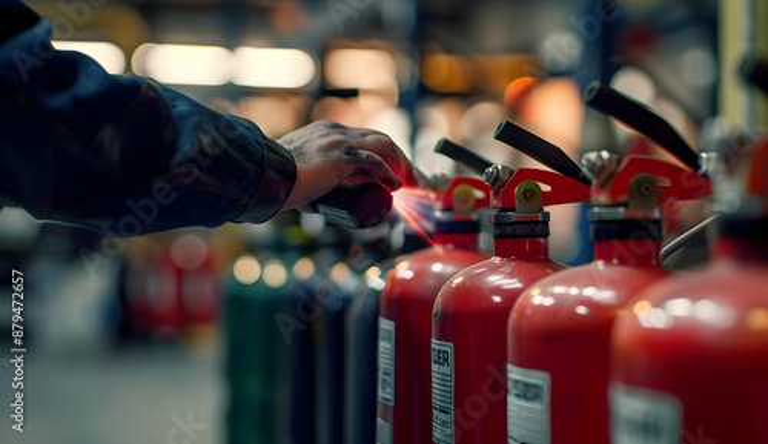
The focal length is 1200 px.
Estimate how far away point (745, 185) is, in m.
0.96
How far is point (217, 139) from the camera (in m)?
1.40
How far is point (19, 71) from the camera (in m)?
1.34
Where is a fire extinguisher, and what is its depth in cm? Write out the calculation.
Location: (492, 304)
Endpoints: (440, 443), (535, 169)
Span in the image = sqrt((535 - 440)^2 + (443 - 169)^2) = 290 px
Actual span: about 30.9 cm
Distance = focal length * actual span / span in the image = 1200 * 30.9 / 290 = 127.9 cm
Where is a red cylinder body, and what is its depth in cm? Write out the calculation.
Location: (572, 343)
Endpoints: (527, 441), (621, 222)
Span in the image = sqrt((621 - 527)^2 + (441 - 222)^2) = 238 px
Actual span: about 22.1 cm
Distance = focal length * actual span / span in the image = 1200 * 22.1 / 238 = 111.4 cm
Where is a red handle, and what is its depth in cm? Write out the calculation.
Location: (662, 175)
Endpoints: (593, 189), (710, 182)
Span in the image = sqrt((710 - 593)^2 + (189 - 182)^2) = 117 px
Actual span: about 11.7 cm
Distance = focal length * actual span / span in the image = 1200 * 11.7 / 117 = 120.0 cm
